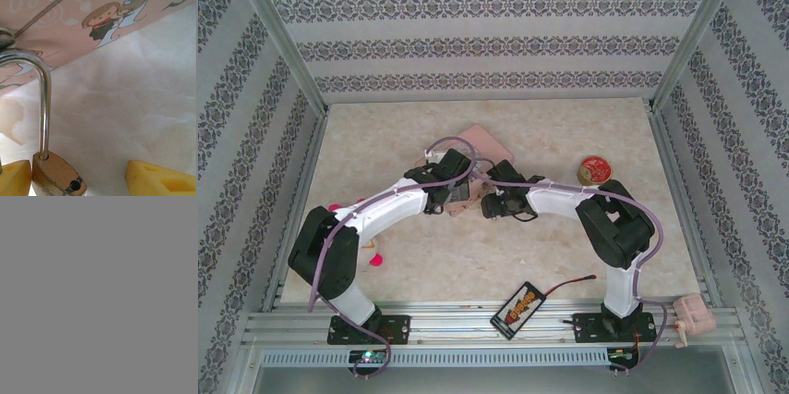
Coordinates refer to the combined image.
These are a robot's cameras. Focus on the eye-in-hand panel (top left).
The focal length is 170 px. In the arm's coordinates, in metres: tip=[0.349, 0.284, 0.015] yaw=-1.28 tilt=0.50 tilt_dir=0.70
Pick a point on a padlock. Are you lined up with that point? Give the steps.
Padlock: pixel (58, 181)
Going straight down, the gripper lands at: (80, 168)
Offset right in the picture ≈ -0.006 m
Offset up in the picture ≈ 0.000 m
Picture right, in the arm's axes = (cos(yaw), sin(yaw)) = (cos(-1.28), sin(-1.28)) = (0.287, -0.958)
Picture up, in the arm's axes = (-sin(yaw), cos(yaw)) = (0.958, 0.287)
Move = offset right * picture right + offset up * picture up = -0.006 * (0.287, -0.958) + 0.000 * (0.958, 0.287) = (-0.002, 0.006) m
Target = tip + move = (0.349, 0.284) + (-0.002, 0.006) = (0.347, 0.290) m
Length of the move = sqrt((-0.002)^2 + 0.006^2) = 0.006 m
Lined up (within 0.02 m)? 0.006 < 0.02, so yes
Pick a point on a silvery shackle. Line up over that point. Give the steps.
Silvery shackle: pixel (45, 108)
Going straight down, the gripper lands at: (80, 168)
Offset right in the picture ≈ -0.010 m
Offset up in the picture ≈ 0.033 m
Picture right, in the arm's axes = (cos(yaw), sin(yaw)) = (cos(-1.28), sin(-1.28)) = (0.287, -0.958)
Picture up, in the arm's axes = (-sin(yaw), cos(yaw)) = (0.958, 0.287)
Move = offset right * picture right + offset up * picture up = -0.010 * (0.287, -0.958) + 0.033 * (0.958, 0.287) = (0.029, 0.019) m
Target = tip + move = (0.349, 0.284) + (0.029, 0.019) = (0.378, 0.303) m
Length of the move = sqrt(0.029^2 + 0.019^2) = 0.035 m
Lined up already (within 0.02 m)? 0.035 >= 0.02, so no
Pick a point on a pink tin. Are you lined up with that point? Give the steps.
Pink tin: pixel (71, 30)
Going straight down, the gripper lands at: (80, 168)
Offset right in the picture ≈ 0.003 m
Offset up in the picture ≈ 0.063 m
Picture right, in the arm's axes = (cos(yaw), sin(yaw)) = (cos(-1.28), sin(-1.28)) = (0.287, -0.958)
Picture up, in the arm's axes = (-sin(yaw), cos(yaw)) = (0.958, 0.287)
Move = offset right * picture right + offset up * picture up = 0.003 * (0.287, -0.958) + 0.063 * (0.958, 0.287) = (0.061, 0.015) m
Target = tip + move = (0.349, 0.284) + (0.061, 0.015) = (0.410, 0.299) m
Length of the move = sqrt(0.061^2 + 0.015^2) = 0.063 m
Lined up (within 0.02 m)? 0.063 >= 0.02, so no
